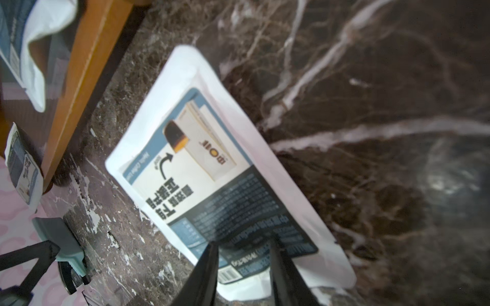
In this wrist-cam shot, is the grey-blue pouch at (201,169) right of the fingers? Reply YES or NO.
NO.
Seen from my wrist camera, is the grey-blue pouch at (201,169) above or below my line, and how far? Round it.
Approximately 4 centimeters up.
What's the depth of the grey-blue pouch at (201,169) in this frame? Round it.
I'd say 10 centimeters.
